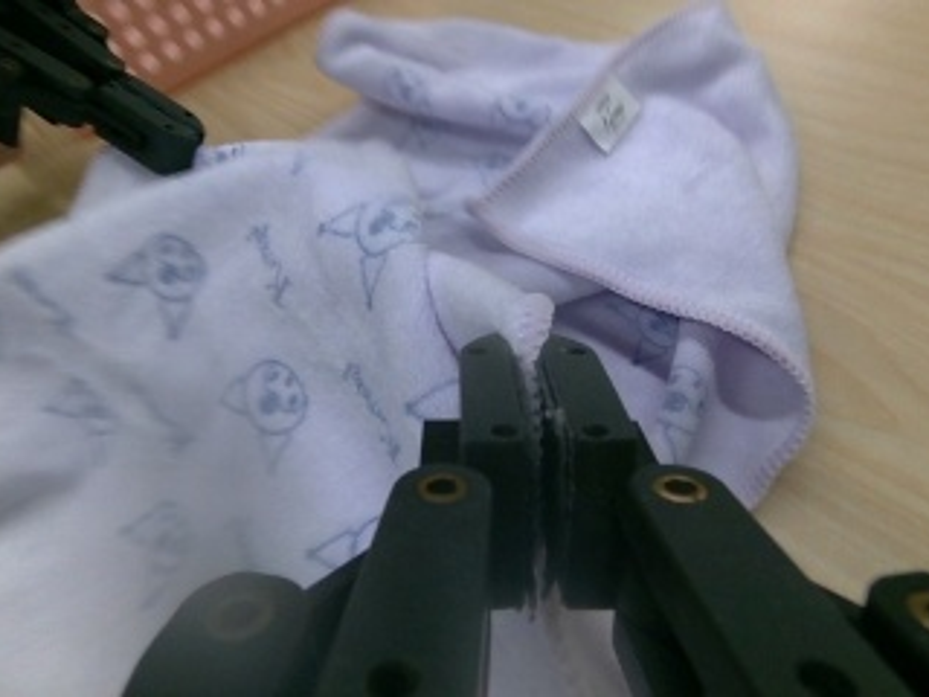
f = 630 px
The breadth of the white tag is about 1.7 centimetres.
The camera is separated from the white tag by 23.0 centimetres.
